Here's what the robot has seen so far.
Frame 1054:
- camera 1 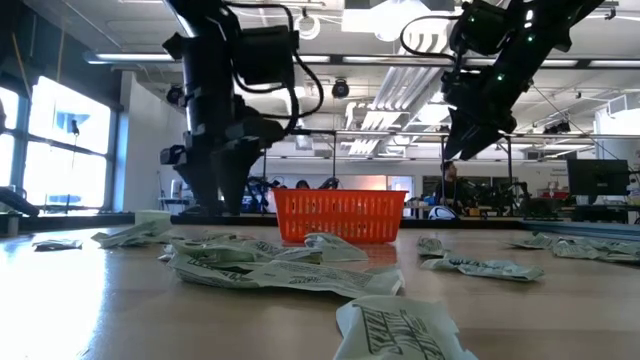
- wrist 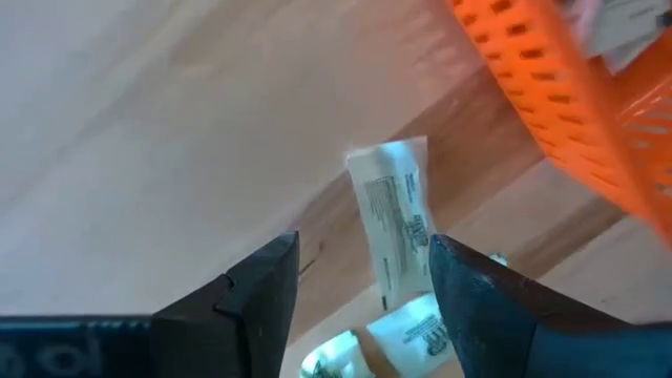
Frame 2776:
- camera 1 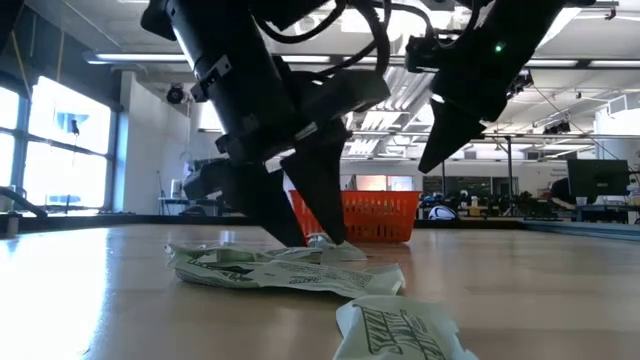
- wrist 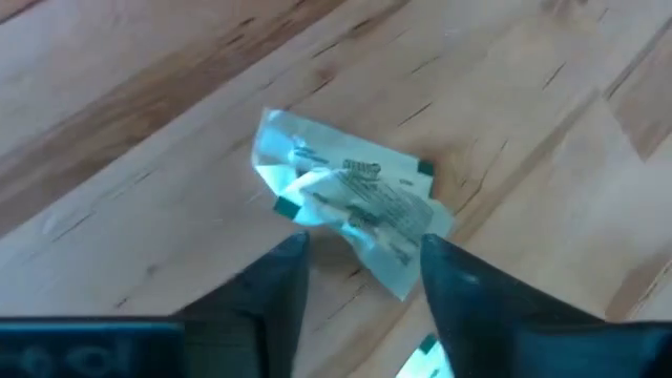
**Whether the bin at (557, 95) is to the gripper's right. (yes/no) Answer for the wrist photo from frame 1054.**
yes

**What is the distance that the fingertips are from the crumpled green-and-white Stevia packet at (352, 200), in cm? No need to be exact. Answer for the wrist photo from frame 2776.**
2 cm

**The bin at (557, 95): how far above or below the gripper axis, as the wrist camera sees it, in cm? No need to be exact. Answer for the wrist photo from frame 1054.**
5 cm up

